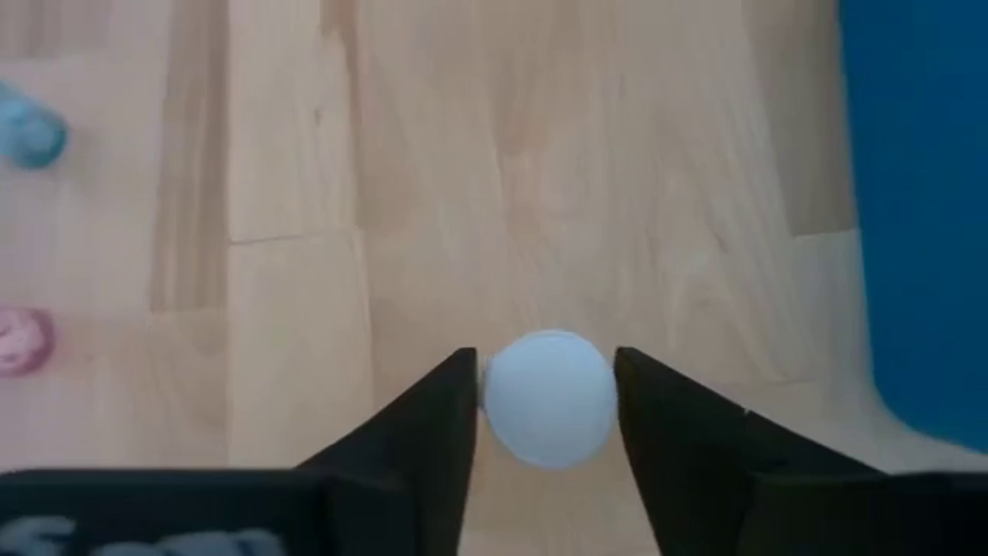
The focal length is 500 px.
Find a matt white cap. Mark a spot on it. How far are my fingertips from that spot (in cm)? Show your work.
Where the fingertips would meet: pixel (545, 365), depth ≈ 10.9 cm
Matt white cap: pixel (550, 397), depth ≈ 9.3 cm
Ahead = object depth − fingertip depth = 9.3 − 10.9 = -1.6 cm
Right of the fingertips ≈ -0.1 cm
Down from the fingertips ≈ 0.3 cm
Distance = √(ahead² + right² + down²) = √((-1.6)² + (-0.1)² + 0.3²) = 1.6 cm
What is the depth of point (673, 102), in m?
0.171
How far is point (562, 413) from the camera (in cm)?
9.2
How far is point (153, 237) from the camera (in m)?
0.168
